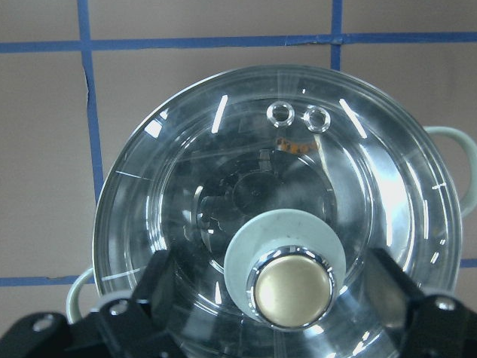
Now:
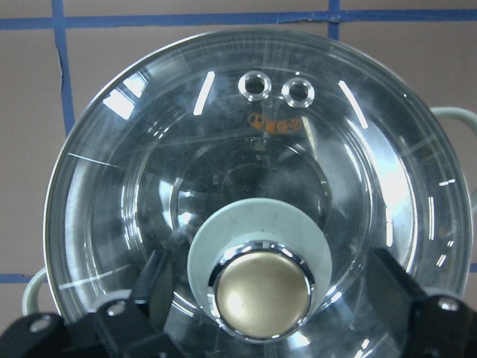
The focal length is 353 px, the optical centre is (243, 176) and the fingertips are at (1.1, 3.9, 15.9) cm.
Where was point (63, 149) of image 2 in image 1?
[112, 167]
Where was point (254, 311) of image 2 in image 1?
[285, 304]
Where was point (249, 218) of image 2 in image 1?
[277, 226]
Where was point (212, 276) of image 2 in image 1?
[250, 277]
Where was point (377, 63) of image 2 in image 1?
[381, 92]
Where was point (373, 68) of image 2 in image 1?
[378, 96]
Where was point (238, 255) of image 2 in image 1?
[271, 259]
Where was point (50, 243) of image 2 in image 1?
[97, 249]
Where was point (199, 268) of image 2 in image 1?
[233, 270]
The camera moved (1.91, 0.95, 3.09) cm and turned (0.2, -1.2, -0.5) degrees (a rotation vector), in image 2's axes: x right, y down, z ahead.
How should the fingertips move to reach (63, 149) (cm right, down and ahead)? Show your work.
Same point in image 1: (112, 167)
Lens distortion: small
Corrected for the turn = (112, 167) rotated by (-0.2, 1.2, 0.5) degrees = (120, 167)
Parallax in x = 120 - 63 = 57 px
Pixels from centre = 120 - 243 = -123 px
Depth = (focal length * move right - pixels from centre * move ahead) / parallax = (353 * 1.91 - (-123) * 3.09) / 57 = (674.23 - (-380.07)) / 57 = 1054.3 / 57 = 18.5 cm
Right of the camera = (x - centre x) * depth / focal length = (63 - 243) * 18.5 / 353 = -9.4 cm
Down from the camera = (y - centre y) * depth / focal length = (149 - 176) * 18.5 / 353 = -1.4 cm
From the fingertips = (right, down, depth) - fingertips = (-9.4, -1.4, 18.5) - (1.1, 3.9, 15.9) = (-10.5, -5.3, 2.6) cm
Is that point where the fingertips would close? no
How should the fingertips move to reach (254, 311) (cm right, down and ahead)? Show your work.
Same point in image 1: (285, 304)
Lens distortion: small
Corrected for the turn = (285, 304) rotated by (-0.2, 1.2, 0.5) degrees = (291, 306)
Parallax in x = 291 - 254 = 37 px
Pixels from centre = 291 - 243 = 48 px
Depth = (focal length * move right - pixels from centre * move ahead) / parallax = (353 * 1.91 - 48 * 3.09) / 37 = (674.23 - 148.32) / 37 = 525.91 / 37 = 14.2 cm
Right of the camera = (x - centre x) * depth / focal length = (254 - 243) * 14.2 / 353 = 0.4 cm
Down from the camera = (y - centre y) * depth / focal length = (311 - 176) * 14.2 / 353 = 5.4 cm
From the fingertips = (right, down, depth) - fingertips = (0.4, 5.4, 14.2) - (1.1, 3.9, 15.9) = (-0.7, 1.5, -1.7) cm
Is that point where the fingertips would close? maybe
